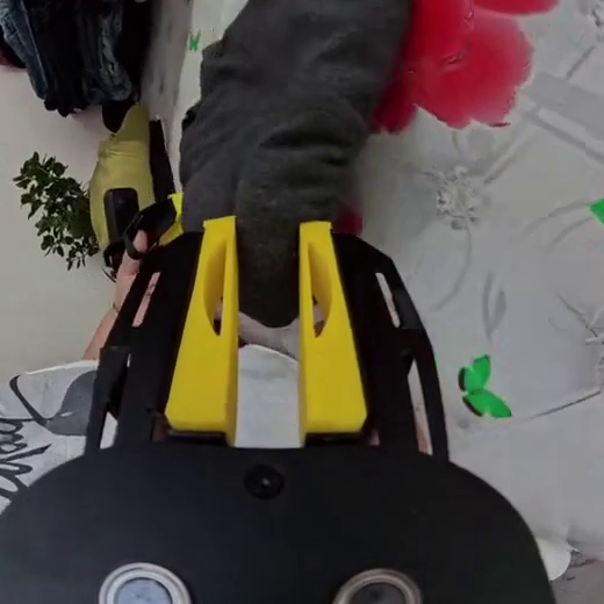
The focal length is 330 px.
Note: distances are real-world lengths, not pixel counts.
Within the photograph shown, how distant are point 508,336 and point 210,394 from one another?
13.7 cm

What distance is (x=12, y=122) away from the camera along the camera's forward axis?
893mm

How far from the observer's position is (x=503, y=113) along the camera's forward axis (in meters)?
0.111

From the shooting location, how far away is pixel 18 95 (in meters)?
0.871

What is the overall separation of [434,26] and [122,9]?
71.3 centimetres

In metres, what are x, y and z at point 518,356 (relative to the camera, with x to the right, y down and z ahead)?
(0.101, 0.029, 0.137)

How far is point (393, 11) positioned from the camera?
0.107 metres

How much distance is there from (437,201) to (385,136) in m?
0.050

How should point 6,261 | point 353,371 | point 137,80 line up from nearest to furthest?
1. point 353,371
2. point 137,80
3. point 6,261

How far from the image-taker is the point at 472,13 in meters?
0.098

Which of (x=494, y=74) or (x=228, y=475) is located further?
(x=494, y=74)

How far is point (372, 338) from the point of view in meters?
0.080

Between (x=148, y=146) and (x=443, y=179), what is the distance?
0.608m

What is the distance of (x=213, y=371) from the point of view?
0.071 metres

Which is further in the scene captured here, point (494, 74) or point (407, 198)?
point (407, 198)

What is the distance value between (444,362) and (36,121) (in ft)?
5.452

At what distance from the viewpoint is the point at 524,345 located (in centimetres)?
13.4

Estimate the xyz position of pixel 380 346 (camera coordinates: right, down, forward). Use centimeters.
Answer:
(1.9, 1.1, 7.9)

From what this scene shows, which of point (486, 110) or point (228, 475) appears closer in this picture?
point (228, 475)

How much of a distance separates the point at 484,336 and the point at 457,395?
0.043 meters

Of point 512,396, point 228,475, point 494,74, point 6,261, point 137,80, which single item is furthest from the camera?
point 6,261

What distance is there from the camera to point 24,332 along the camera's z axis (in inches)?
43.64

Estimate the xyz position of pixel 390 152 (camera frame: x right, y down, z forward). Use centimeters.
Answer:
(5.3, -8.2, 16.9)
